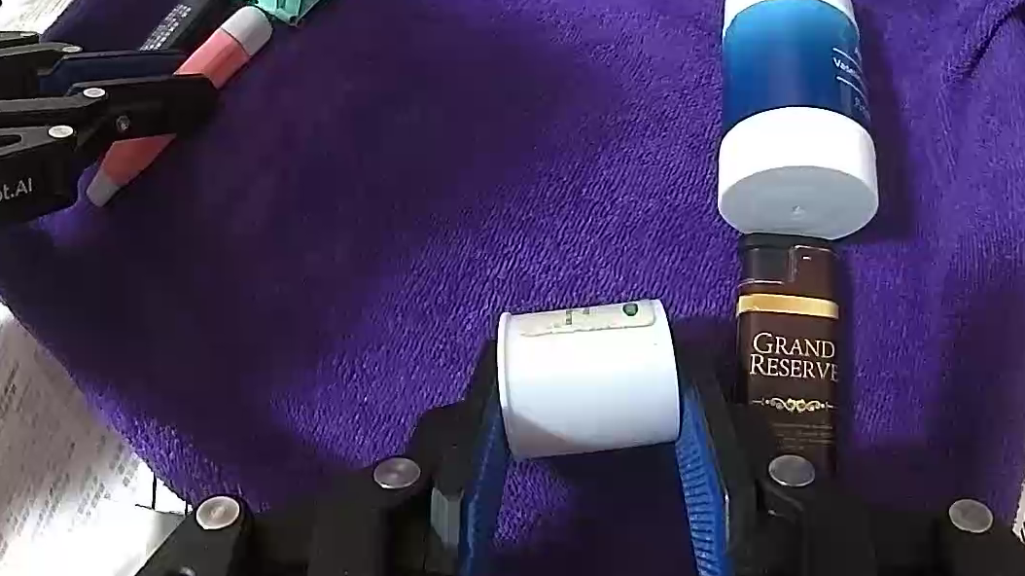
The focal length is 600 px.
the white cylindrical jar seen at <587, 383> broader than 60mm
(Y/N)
N
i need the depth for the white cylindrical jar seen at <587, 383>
10.1cm
